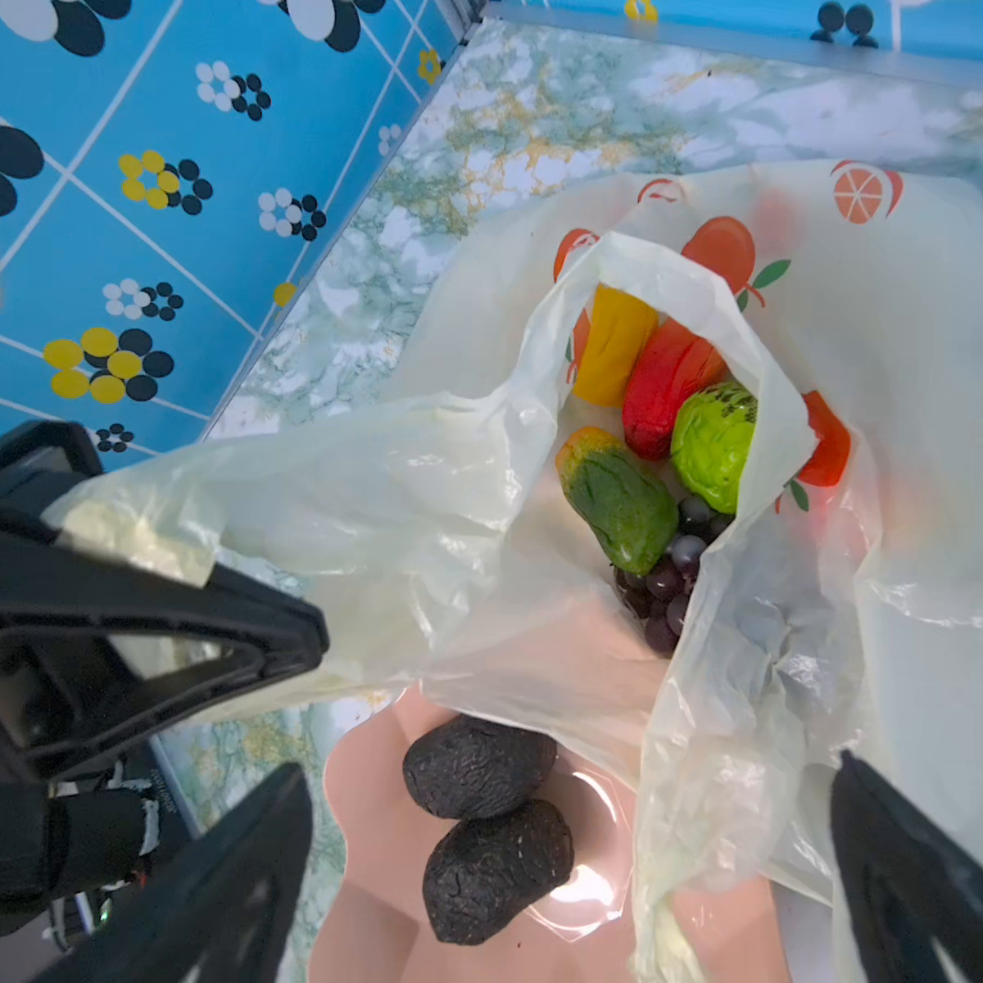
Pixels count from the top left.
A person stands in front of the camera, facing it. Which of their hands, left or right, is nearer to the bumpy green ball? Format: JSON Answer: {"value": "left"}
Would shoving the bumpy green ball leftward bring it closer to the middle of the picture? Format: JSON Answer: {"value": "yes"}
